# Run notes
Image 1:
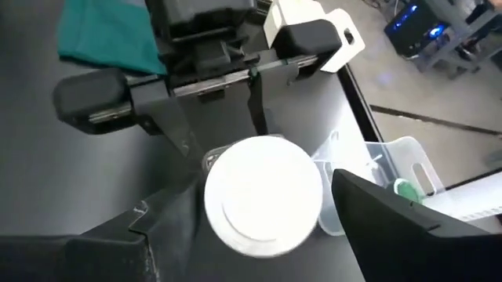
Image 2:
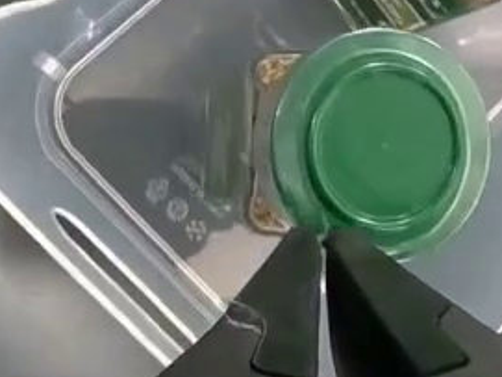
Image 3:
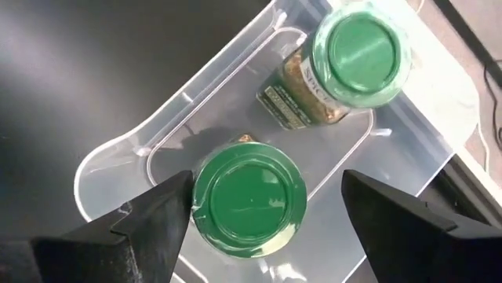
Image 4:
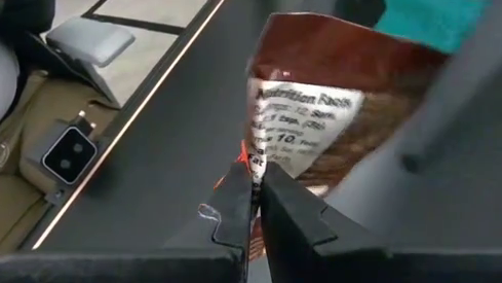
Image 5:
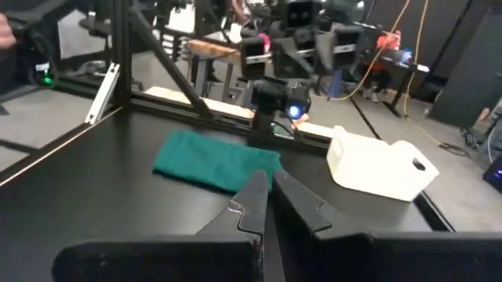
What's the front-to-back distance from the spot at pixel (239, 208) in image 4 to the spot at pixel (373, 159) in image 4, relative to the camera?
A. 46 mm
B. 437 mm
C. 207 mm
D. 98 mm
C. 207 mm
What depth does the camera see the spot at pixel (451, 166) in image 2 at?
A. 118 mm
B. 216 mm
A. 118 mm
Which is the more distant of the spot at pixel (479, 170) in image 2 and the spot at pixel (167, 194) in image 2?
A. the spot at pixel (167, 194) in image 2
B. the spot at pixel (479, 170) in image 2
A. the spot at pixel (167, 194) in image 2
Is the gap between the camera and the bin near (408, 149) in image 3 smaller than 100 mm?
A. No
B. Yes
A. No
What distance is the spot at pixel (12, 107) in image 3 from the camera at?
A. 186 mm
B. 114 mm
A. 186 mm
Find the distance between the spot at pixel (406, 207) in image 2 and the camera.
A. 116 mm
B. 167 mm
A. 116 mm
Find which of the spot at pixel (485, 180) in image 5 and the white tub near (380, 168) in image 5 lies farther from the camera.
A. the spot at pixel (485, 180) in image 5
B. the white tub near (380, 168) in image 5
A. the spot at pixel (485, 180) in image 5
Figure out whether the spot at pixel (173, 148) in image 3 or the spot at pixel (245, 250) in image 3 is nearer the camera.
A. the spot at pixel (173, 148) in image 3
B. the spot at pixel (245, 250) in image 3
B. the spot at pixel (245, 250) in image 3
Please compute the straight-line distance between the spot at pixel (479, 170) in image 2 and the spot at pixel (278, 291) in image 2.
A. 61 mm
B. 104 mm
A. 61 mm
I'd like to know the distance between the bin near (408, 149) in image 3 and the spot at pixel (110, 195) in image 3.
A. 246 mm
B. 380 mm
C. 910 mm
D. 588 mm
A. 246 mm
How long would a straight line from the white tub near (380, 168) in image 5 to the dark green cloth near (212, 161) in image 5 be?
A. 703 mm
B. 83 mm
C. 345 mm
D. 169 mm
C. 345 mm
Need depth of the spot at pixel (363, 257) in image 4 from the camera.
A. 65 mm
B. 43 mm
B. 43 mm
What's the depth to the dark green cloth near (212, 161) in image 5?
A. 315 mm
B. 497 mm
B. 497 mm
